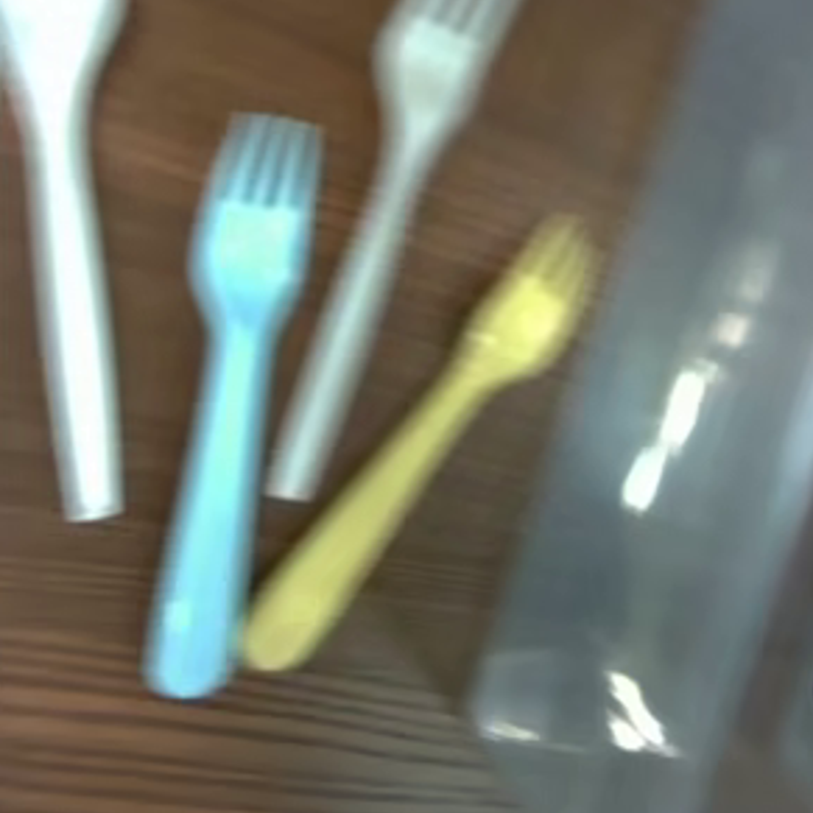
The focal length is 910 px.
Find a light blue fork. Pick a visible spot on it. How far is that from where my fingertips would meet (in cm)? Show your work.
Where the fingertips would meet: at (397, 647), depth ≈ 9.5 cm
Light blue fork: at (252, 230), depth ≈ 23.4 cm
Ahead = object depth − fingertip depth = 23.4 − 9.5 = 13.9 cm
Right of the fingertips ≈ -3.9 cm
Down from the fingertips ≈ -5.9 cm
Straight-line distance = √(ahead² + right² + down²) = √(13.9² + (-3.9)² + (-5.9)²) = 15.6 cm
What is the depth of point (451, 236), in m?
0.26
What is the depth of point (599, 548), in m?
0.30
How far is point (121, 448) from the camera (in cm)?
23.4
